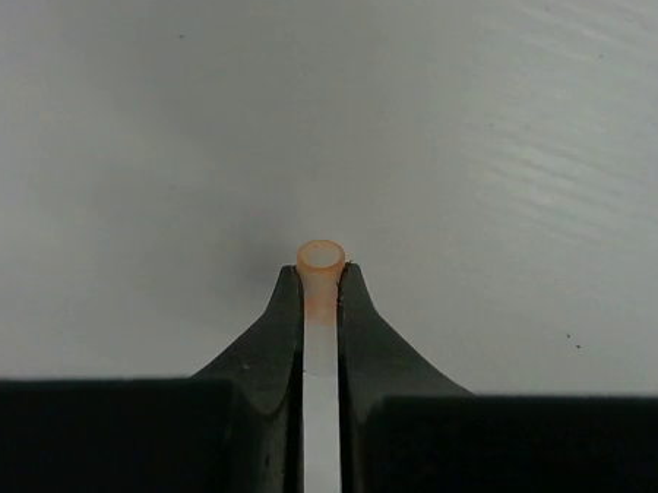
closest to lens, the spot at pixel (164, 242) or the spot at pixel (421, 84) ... the spot at pixel (421, 84)
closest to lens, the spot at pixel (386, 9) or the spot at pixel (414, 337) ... the spot at pixel (386, 9)
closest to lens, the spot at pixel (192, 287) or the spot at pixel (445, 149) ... the spot at pixel (445, 149)
